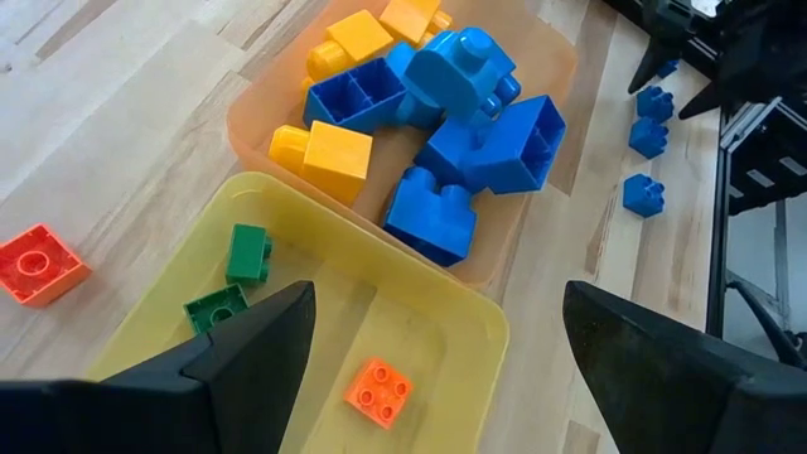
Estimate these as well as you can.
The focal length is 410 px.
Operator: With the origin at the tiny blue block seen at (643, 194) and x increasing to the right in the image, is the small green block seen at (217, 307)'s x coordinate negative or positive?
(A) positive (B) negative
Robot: B
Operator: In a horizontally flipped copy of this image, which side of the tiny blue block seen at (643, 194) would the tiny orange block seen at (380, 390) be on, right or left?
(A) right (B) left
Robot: A
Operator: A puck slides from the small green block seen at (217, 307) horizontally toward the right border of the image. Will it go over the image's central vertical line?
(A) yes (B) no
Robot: A
